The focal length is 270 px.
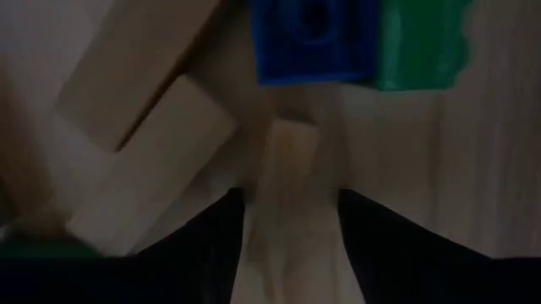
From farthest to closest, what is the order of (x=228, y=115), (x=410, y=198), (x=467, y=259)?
(x=410, y=198), (x=228, y=115), (x=467, y=259)

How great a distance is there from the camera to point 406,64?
6.3cm

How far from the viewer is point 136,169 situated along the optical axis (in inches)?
3.67

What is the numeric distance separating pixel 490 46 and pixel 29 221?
19.2 cm

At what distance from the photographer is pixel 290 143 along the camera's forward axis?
4.02 inches

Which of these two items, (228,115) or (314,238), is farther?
(314,238)

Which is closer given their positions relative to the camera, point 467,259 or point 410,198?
point 467,259

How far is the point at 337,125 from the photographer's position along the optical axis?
100 millimetres

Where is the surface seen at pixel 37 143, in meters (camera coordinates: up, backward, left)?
(0.005, -0.108, 0.094)

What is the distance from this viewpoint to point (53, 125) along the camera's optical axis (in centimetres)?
10.6

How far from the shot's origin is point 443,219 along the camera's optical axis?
10.9 centimetres

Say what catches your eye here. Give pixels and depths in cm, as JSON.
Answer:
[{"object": "small block", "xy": [292, 194], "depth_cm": 10.9}]

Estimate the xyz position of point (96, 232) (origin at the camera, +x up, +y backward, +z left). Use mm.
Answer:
(-30, -102, 66)

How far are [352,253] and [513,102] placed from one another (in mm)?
77

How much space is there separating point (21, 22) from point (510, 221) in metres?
0.197

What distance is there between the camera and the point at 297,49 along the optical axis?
0.228 ft

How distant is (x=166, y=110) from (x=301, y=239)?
7.3 cm

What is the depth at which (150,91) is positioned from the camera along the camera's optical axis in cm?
8.5
